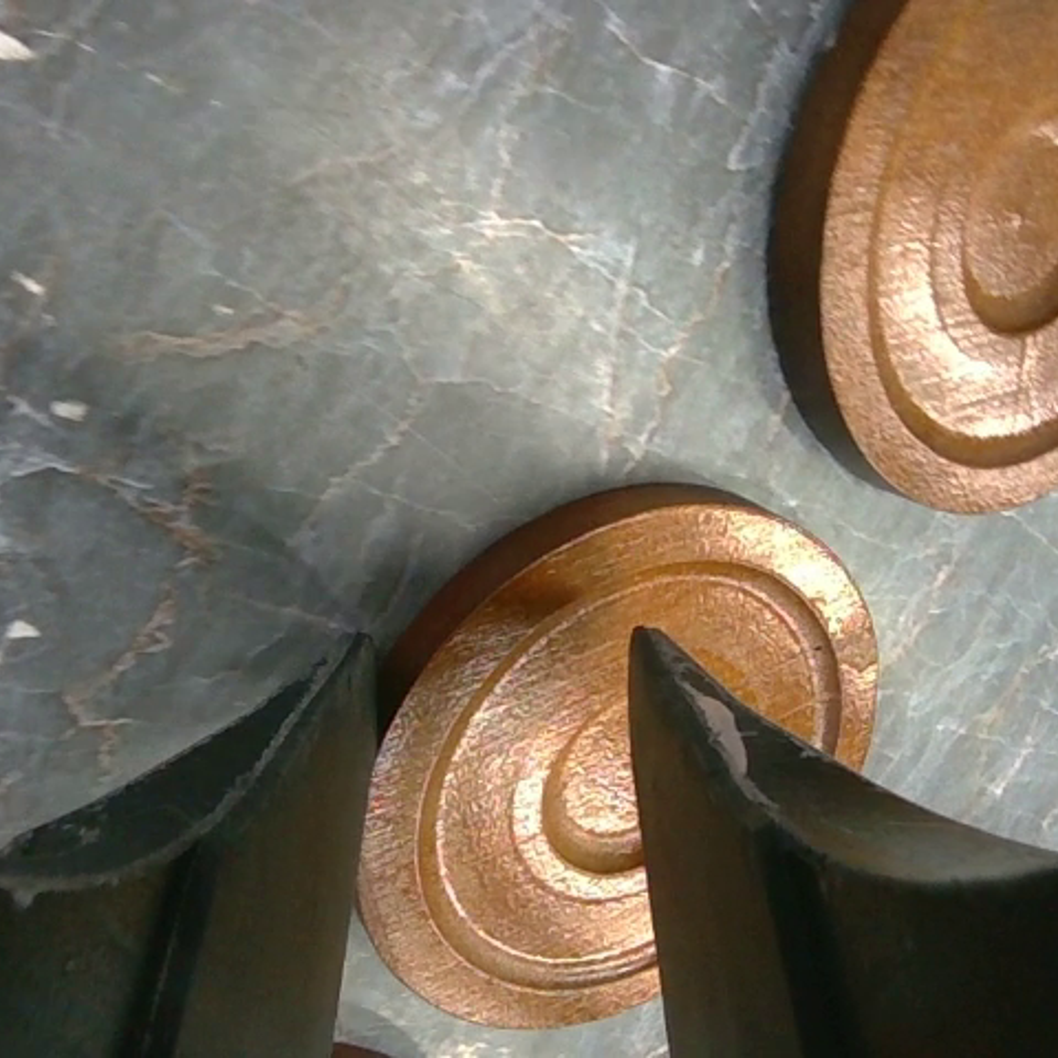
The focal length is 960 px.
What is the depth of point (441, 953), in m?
0.17
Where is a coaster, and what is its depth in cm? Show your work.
Position in the image: (503, 902)
Edge pixels: (390, 966), (789, 524)
Apparent size = sqrt((789 - 390)**2 + (966 - 524)**2) = 595 px
Physical size ~ 10.3 cm
Distance from the camera = focal length * physical size / apparent size = 960 * 10.3 / 595 = 16.6 cm
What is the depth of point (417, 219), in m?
0.13
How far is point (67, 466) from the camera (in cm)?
12.4
